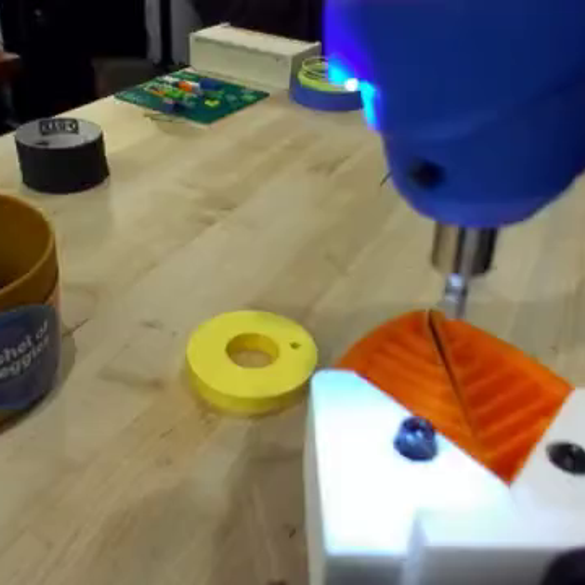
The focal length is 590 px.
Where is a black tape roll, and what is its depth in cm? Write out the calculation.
Position in the image: (64, 155)
Opposite edges: (19, 160), (104, 150)
Span in the image = sqrt((104 - 19)**2 + (160 - 150)**2) = 86 px
Real span ~ 8.1 cm
Depth = focal length * real span / span in the image = 590 * 8.1 / 86 = 55.6 cm
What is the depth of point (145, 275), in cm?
48.8
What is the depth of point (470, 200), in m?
0.091
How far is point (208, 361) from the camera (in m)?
0.388
